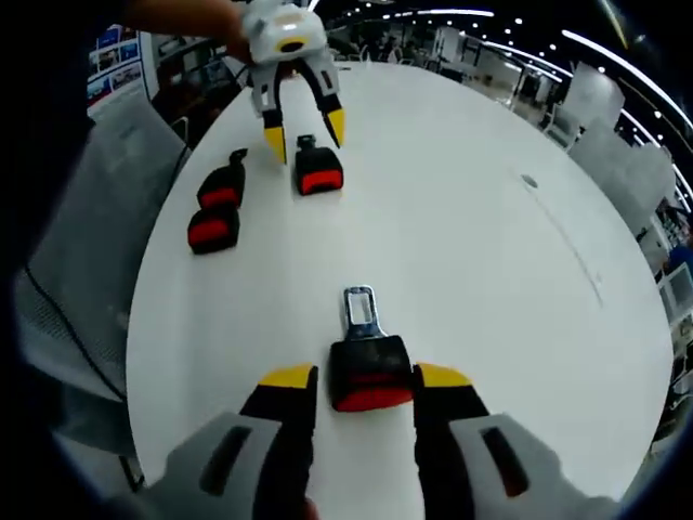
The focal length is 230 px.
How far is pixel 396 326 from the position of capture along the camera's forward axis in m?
0.166

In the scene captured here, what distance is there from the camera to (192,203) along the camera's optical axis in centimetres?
23.8

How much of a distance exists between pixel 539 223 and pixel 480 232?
5.30 inches

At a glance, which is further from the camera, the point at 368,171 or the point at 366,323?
the point at 368,171

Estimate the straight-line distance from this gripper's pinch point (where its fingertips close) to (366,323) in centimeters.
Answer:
4.4

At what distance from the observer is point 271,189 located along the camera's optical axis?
0.817ft

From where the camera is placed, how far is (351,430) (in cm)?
12.3

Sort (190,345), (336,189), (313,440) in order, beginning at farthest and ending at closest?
(336,189), (190,345), (313,440)

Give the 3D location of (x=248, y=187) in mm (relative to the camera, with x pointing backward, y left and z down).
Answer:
(-251, 130, -95)

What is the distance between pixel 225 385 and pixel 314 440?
0.246 ft

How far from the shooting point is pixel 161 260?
0.617ft

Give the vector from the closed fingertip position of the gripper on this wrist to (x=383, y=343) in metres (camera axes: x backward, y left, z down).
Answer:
(-0.005, -0.014, -0.015)

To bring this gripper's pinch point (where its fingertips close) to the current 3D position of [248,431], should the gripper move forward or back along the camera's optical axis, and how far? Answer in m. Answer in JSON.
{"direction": "back", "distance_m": 0.074}

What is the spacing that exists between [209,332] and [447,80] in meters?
1.489

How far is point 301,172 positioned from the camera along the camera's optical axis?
220mm

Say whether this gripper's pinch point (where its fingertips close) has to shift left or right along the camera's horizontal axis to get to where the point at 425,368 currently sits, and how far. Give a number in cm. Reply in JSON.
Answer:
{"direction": "right", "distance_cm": 3.0}

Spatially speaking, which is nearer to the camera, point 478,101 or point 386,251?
point 386,251

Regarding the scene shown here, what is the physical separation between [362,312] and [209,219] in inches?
6.34

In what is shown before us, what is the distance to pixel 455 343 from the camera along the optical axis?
0.159m

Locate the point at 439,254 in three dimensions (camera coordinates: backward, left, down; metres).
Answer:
(-0.206, -0.080, -0.011)

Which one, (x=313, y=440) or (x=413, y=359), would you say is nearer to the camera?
(x=313, y=440)

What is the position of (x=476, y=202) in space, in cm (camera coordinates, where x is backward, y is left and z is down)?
(-25.6, -15.8, -8.1)

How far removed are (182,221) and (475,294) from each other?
331 millimetres

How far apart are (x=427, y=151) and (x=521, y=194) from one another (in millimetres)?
171

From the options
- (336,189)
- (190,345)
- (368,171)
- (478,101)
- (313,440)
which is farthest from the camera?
(478,101)

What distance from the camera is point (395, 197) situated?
9.71 inches

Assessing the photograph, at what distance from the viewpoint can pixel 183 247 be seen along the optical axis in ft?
0.651
